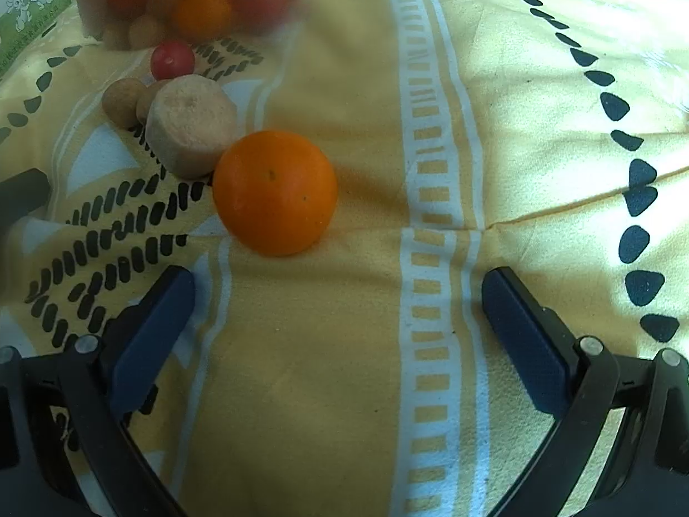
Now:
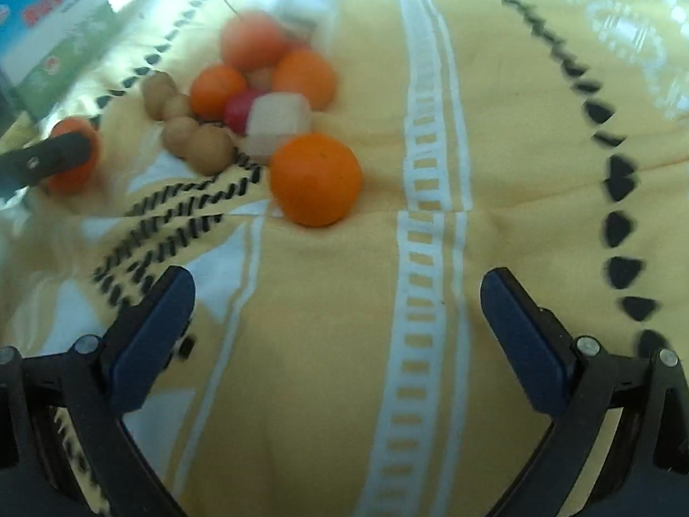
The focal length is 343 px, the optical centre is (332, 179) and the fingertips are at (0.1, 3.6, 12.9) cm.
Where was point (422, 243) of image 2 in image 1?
[428, 266]
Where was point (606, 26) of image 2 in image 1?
[604, 14]
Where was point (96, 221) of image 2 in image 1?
[36, 222]
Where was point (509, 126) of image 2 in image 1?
[522, 118]
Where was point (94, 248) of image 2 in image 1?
[31, 266]
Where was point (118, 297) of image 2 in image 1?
[64, 336]
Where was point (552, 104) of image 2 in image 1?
[564, 94]
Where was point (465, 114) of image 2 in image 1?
[471, 100]
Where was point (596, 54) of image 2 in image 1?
[599, 42]
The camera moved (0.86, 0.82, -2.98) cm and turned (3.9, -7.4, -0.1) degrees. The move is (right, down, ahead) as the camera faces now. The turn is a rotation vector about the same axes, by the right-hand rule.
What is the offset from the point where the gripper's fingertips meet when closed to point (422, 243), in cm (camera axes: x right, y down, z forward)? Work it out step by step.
Same point in image 1: (428, 266)
Lens distortion: small
Corrected for the turn = (428, 266) rotated by (-3.9, 7.4, 0.1) degrees = (480, 296)
Parallax in x = 480 - 422 = 58 px
Pixels from centre = 480 - 332 = 148 px
Depth = (focal length · move right - pixels from centre · move ahead) / parallax = (343 · 0.86 - 148 · (-2.98)) / 58 = (294.98 - (-441.04)) / 58 = 736.02 / 58 = 12.7 cm
Right of the camera = (x - centre x) · depth / focal length = (422 - 332) · 12.7 / 343 = 3.3 cm
Down from the camera = (y - centre y) · depth / focal length = (243 - 179) · 12.7 / 343 = 2.4 cm
Offset = (right, down, depth) - fingertips = (3.3, 2.4, 12.7) - (0.1, 3.6, 12.9) = (3.2, -1.2, -0.2) cm
Is that point where the fingertips would close? maybe
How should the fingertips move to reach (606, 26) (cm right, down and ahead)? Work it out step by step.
Same point in image 1: (604, 14)
Lens distortion: too large to triangulate
Depth by eye ≈ 18.2 cm
Right of the camera ≈ 21.4 cm
Down from the camera ≈ -11.9 cm
Offset = (right, down, depth) - fingertips = (21.4, -11.9, 18.2) - (0.1, 3.6, 12.9) = (21.3, -15.5, 5.3) cm
Is that point where the fingertips would close? no
